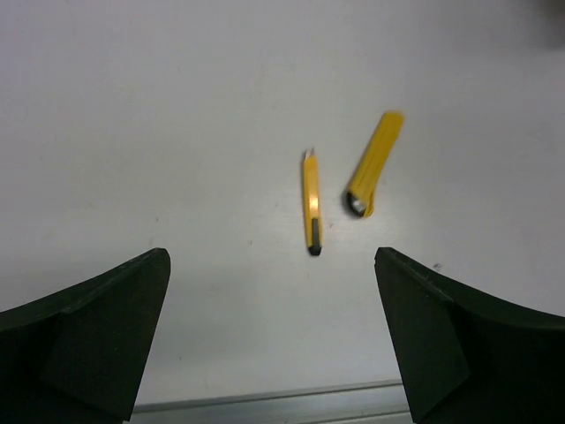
[INFO] the yellow cutter at pixel (362, 187) left/right of gripper: Right
[INFO] forward distance from the jaw tips along the approach axis to the yellow cutter at pixel (362, 187): 164 millimetres
